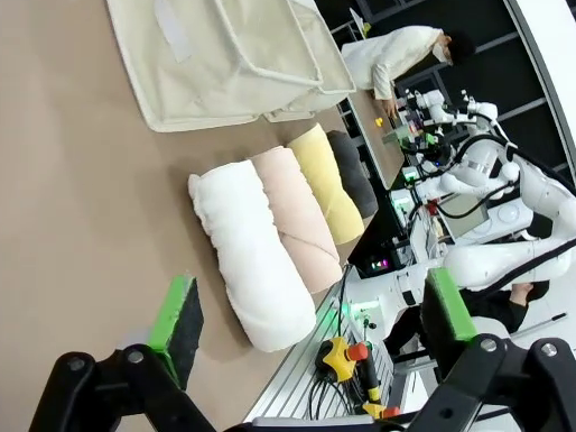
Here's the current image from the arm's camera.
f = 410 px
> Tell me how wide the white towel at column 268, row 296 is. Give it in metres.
about 0.072 metres
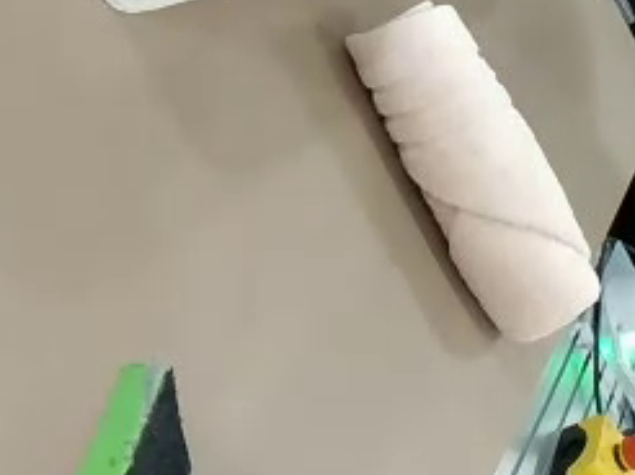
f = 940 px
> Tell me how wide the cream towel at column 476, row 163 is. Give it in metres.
about 0.075 metres
